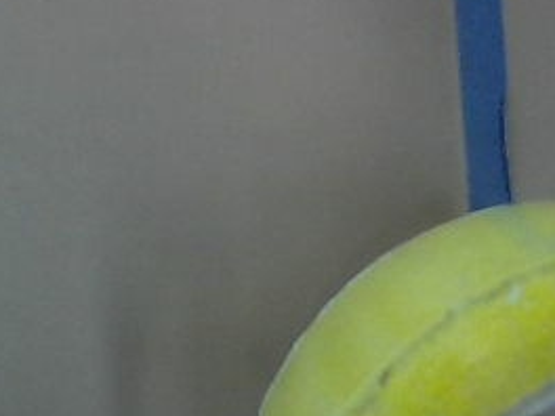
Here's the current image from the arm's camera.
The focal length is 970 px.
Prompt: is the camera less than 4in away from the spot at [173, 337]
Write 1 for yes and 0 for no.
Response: 0

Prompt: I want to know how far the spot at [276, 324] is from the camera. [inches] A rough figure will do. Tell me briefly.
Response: Roughly 9in from the viewpoint.

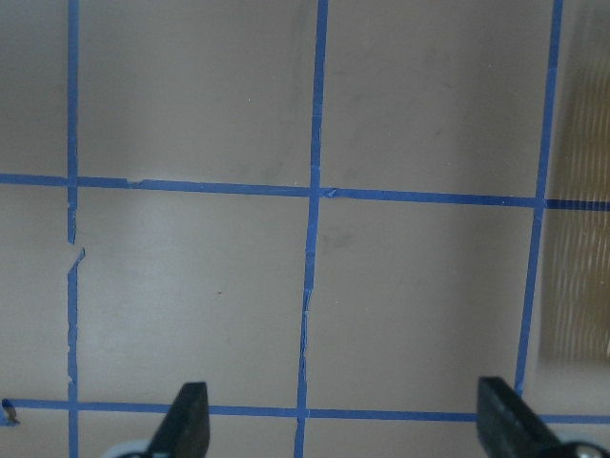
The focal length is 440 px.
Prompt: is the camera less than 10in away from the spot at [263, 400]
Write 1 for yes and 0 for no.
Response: 0

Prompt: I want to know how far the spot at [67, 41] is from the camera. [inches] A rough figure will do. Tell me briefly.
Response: Roughly 17in from the viewpoint.

